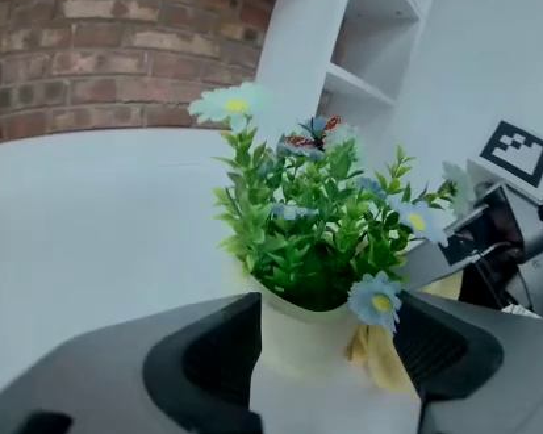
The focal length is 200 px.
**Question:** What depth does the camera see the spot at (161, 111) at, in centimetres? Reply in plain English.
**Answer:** Seen from the camera, the spot at (161, 111) lies at a depth of 44.4 centimetres.

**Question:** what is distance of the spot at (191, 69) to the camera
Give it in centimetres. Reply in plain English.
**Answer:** The spot at (191, 69) is at a depth of 41.7 centimetres.

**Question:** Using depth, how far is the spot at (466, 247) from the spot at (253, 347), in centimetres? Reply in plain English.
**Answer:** Measured point to point, the spot at (466, 247) and the spot at (253, 347) are 15.3 centimetres apart.

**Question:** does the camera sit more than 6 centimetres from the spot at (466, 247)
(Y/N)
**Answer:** Y.

